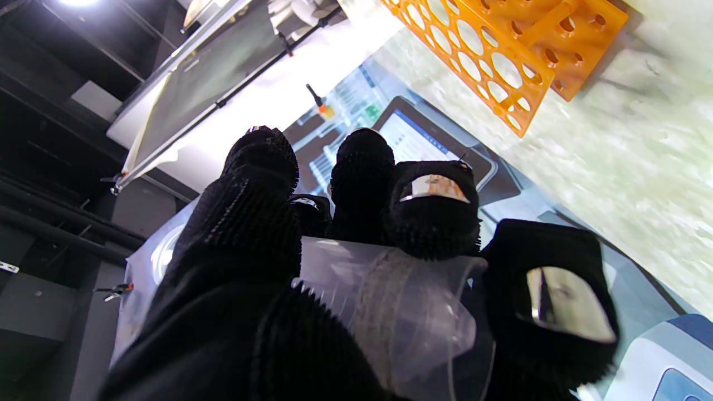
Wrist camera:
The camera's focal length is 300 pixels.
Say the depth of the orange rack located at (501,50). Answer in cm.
18.7 cm
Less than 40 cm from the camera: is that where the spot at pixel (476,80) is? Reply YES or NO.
YES
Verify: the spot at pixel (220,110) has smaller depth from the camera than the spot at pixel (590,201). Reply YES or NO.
NO
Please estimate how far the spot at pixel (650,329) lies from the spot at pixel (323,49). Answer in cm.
130.6 cm
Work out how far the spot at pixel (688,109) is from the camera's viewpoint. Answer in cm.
16.7 cm
